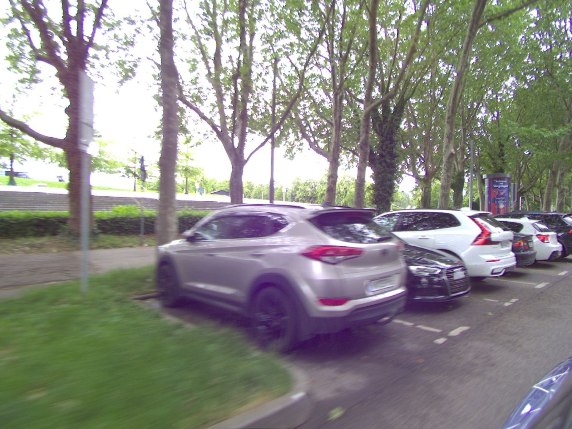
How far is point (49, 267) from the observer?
323 inches

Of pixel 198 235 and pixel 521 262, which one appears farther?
pixel 521 262

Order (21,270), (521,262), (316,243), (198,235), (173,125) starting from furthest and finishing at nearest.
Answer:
(521,262) > (21,270) > (173,125) > (198,235) > (316,243)

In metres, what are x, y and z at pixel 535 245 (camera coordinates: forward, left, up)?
(9.53, -6.31, -0.74)

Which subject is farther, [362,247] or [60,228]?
[60,228]

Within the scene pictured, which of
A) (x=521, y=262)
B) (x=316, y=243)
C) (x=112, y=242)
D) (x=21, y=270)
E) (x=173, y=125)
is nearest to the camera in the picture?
(x=316, y=243)

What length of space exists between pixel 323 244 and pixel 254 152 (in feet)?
43.5

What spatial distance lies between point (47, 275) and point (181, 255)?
4.28 metres

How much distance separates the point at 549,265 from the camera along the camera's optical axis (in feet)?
35.5

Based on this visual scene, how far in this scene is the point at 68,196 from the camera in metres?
12.3

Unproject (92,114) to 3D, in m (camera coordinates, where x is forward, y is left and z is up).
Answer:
(5.73, 3.26, 1.62)

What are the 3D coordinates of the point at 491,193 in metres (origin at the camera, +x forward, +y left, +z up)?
(24.98, -13.75, 1.35)

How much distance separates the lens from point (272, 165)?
1904 centimetres

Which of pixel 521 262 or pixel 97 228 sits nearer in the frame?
pixel 521 262

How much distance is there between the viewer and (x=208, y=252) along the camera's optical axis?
502cm

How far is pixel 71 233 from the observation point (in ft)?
39.4

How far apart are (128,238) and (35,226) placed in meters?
3.57

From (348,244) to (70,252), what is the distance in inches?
388

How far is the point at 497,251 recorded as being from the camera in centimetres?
721

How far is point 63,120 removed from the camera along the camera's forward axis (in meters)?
11.1

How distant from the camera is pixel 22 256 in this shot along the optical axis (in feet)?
30.7

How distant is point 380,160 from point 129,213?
61.0 ft

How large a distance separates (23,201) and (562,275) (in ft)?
82.0
